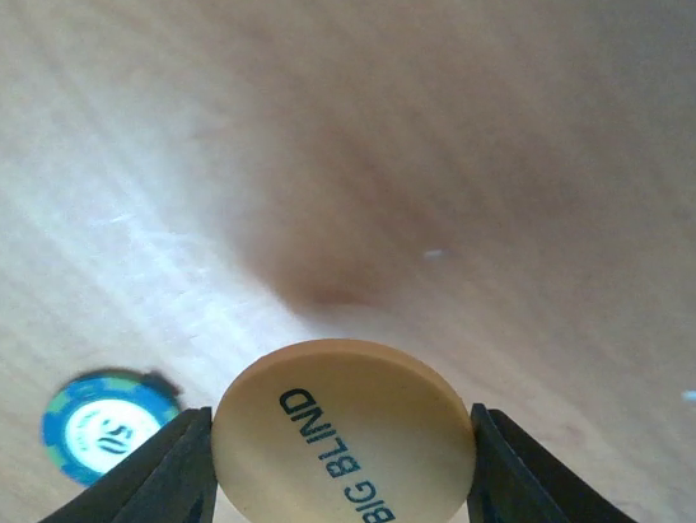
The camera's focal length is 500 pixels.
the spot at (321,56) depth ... 11.1 centimeters.
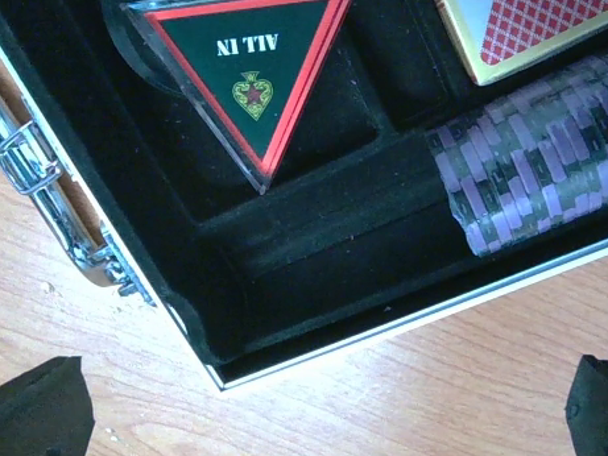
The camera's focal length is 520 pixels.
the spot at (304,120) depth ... 16.1 centimeters.
